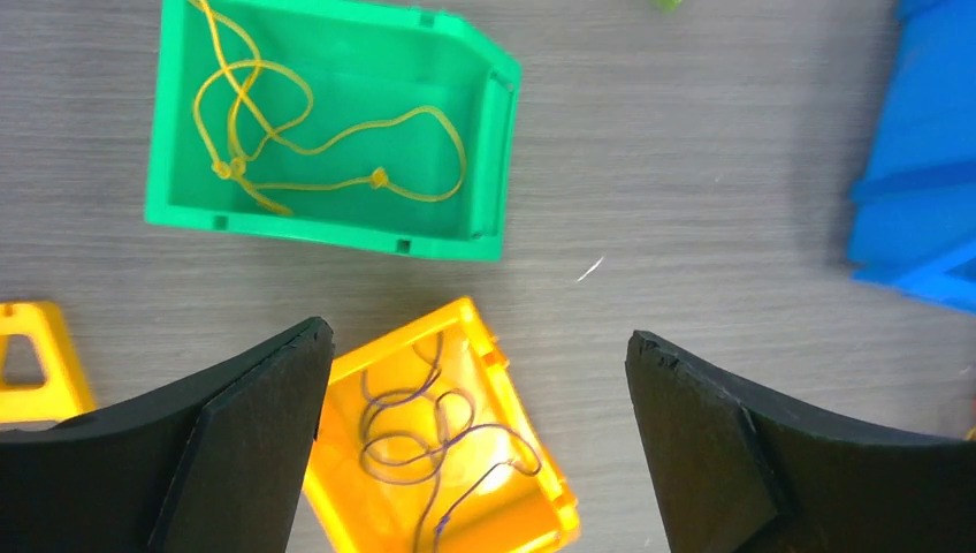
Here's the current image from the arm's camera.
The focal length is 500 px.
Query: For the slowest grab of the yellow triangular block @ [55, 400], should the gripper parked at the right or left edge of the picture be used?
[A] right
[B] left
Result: [A]
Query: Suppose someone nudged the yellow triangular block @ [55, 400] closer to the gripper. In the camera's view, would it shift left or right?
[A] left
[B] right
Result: [B]
